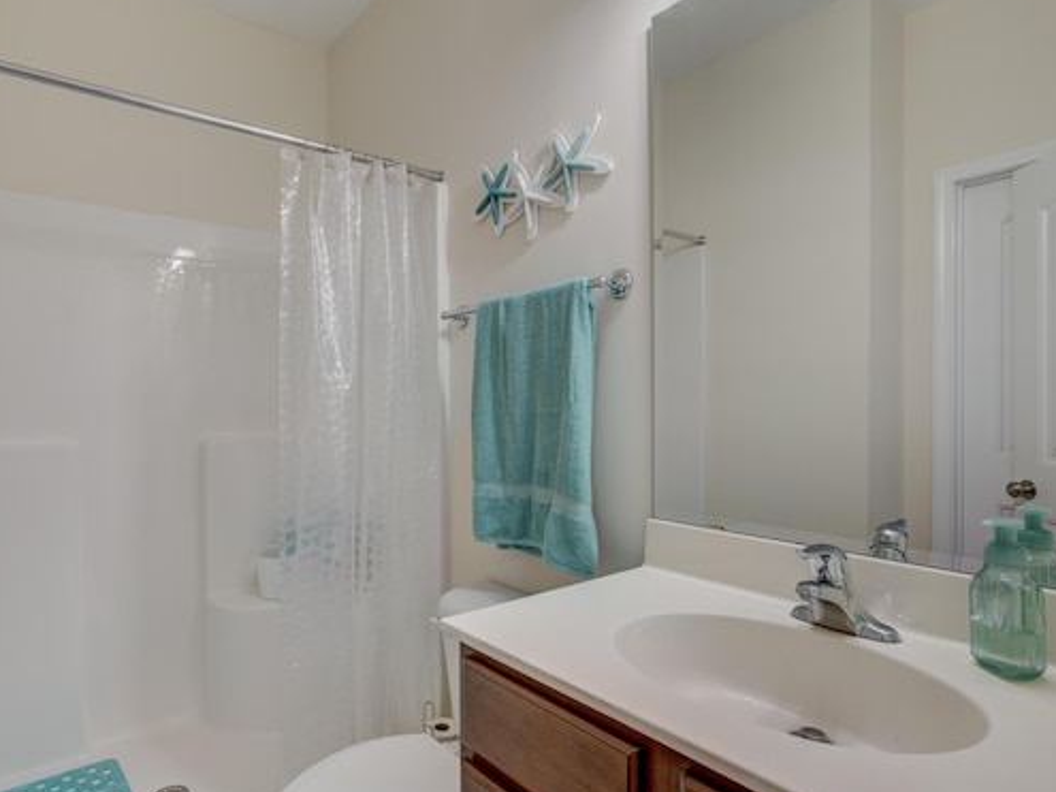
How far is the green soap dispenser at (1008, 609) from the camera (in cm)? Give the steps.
Endpoints: (1004, 517), (1009, 680)
Physical size ≈ 20.8 cm
Apparent size = √((1009 − 1004)² + (680 − 517)²) = 163 px
Focal length ≈ 610 px
Depth = focal length × physical size / apparent size = 610 × 20.8 / 163 = 77.8 cm
